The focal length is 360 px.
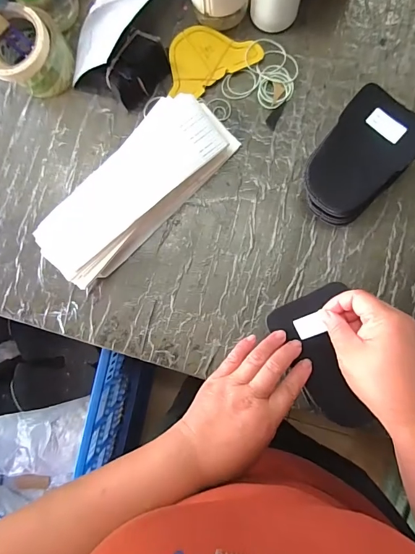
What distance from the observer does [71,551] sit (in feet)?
0.996

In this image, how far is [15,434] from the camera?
0.921 meters

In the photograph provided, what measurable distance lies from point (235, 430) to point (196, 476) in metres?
0.052

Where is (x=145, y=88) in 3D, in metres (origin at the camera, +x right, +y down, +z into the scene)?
(-0.084, -0.256, 0.476)

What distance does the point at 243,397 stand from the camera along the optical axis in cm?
35.0

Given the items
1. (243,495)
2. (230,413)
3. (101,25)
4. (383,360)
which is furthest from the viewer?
(101,25)

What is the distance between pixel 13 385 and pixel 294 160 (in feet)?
2.531

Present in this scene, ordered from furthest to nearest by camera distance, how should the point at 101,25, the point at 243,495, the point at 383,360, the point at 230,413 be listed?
1. the point at 101,25
2. the point at 230,413
3. the point at 383,360
4. the point at 243,495

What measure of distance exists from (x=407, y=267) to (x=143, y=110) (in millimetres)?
409

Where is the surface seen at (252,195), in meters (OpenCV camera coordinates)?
(0.060, -0.111, 0.485)

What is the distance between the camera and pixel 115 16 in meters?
0.463

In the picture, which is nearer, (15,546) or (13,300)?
(15,546)

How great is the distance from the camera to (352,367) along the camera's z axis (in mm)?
329

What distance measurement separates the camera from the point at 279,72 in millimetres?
481

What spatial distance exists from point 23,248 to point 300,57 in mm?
466

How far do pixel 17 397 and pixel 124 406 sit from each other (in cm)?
25.4

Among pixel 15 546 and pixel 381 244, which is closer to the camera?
pixel 15 546

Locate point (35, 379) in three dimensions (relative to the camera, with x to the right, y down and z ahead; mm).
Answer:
(-404, 239, 858)

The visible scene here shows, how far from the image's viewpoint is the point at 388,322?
1.035 feet

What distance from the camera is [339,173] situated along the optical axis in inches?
15.86

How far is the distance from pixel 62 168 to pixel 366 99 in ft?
1.313

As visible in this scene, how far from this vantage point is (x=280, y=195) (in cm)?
48.2

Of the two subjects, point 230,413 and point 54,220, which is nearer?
point 230,413
